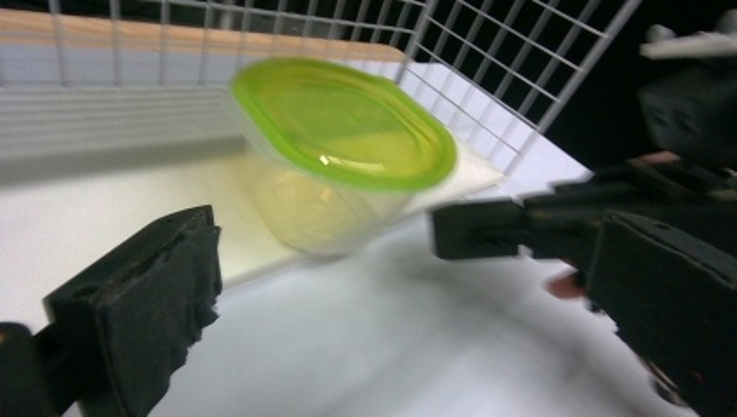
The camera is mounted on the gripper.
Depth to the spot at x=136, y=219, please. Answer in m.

The camera is 0.164 m from the spot at x=136, y=219.

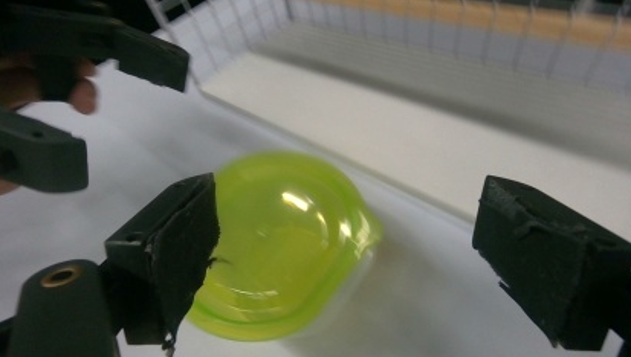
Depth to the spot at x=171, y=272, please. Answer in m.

The camera is 0.071 m from the spot at x=171, y=272.

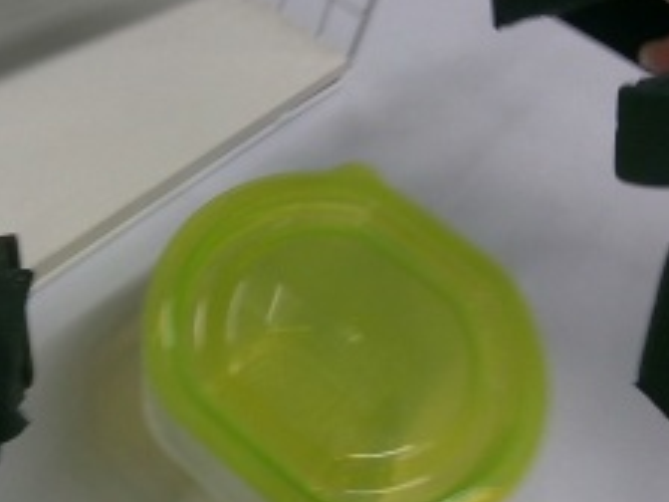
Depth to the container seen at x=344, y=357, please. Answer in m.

The camera is 0.165 m from the container seen at x=344, y=357.

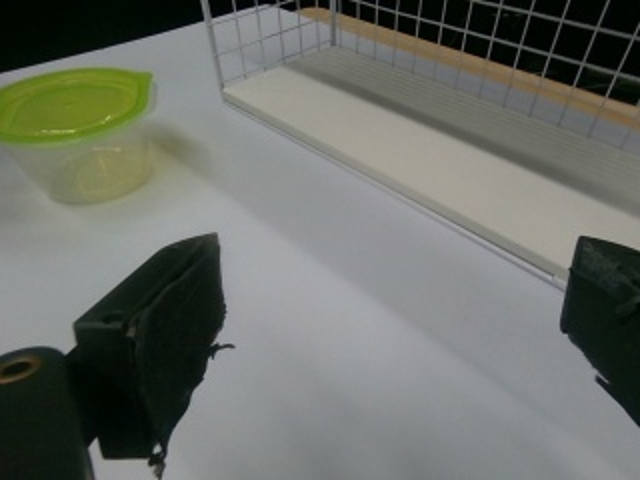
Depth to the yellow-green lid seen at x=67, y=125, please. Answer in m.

The camera is 0.280 m from the yellow-green lid seen at x=67, y=125.

